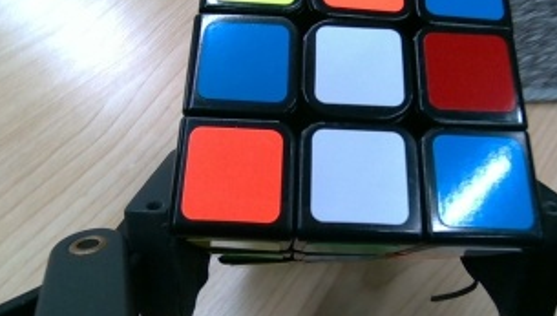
What distance separates the point at (103,132) from the camera? -> 165 millimetres
Depth reading at the point at (523,260)? -> 61 millimetres
Which would the camera see as farther away: the point at (484,90) or the point at (41,267)? -> the point at (41,267)
How far is the point at (459,59) to the point at (59,121)? -> 164 millimetres
Can you tell how far the point at (459,59) is from the camera? -> 63 millimetres
